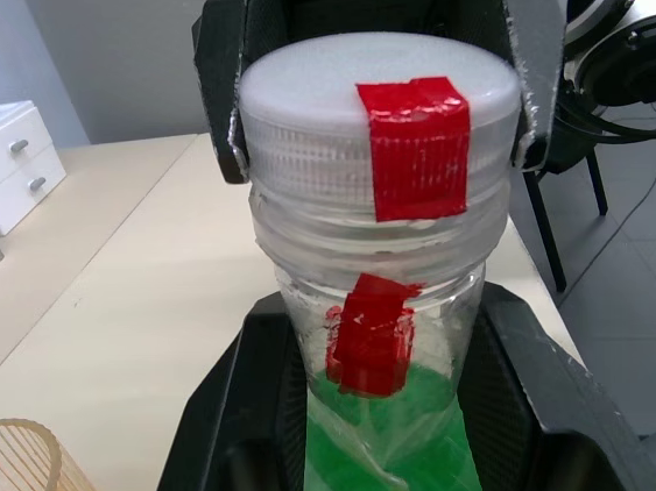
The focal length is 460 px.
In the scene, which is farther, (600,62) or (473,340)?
(600,62)

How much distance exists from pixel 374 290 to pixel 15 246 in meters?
0.547

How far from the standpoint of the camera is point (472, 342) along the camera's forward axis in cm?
7.2

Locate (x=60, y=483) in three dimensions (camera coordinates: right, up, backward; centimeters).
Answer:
(-8.5, -7.6, -14.5)

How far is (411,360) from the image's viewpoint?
66mm

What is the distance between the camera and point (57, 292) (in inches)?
16.10

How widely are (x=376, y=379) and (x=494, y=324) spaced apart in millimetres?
19

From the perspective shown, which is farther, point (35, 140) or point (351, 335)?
point (35, 140)

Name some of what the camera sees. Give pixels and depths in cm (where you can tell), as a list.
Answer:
- ribbed clear glass [18, 481]
- cap [309, 84]: 5.8 cm

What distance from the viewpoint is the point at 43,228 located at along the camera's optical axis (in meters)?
0.519

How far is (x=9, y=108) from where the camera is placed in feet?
1.855

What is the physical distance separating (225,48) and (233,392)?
0.170 ft

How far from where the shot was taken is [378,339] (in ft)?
0.205

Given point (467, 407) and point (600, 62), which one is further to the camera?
point (600, 62)

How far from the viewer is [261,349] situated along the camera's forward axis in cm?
6.7

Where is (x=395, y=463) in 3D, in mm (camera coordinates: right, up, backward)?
(13, -41, -87)

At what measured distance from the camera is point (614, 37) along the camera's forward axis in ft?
0.745

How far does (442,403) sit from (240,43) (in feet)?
0.223
